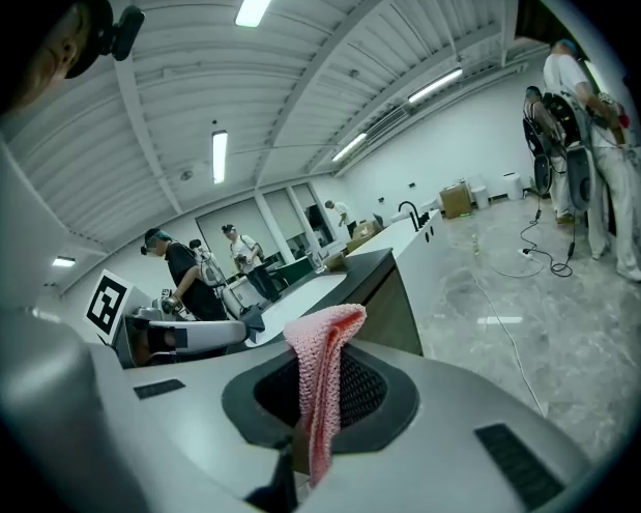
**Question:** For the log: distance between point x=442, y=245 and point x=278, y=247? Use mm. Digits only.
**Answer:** 3706

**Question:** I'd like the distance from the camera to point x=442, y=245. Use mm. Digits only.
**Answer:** 1649

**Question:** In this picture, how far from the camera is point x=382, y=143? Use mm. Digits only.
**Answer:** 3904

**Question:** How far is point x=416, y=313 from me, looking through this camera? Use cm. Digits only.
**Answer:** 108.1

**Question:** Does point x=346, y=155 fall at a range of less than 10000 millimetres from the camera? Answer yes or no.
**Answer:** Yes

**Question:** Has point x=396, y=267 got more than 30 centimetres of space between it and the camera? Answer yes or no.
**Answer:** Yes

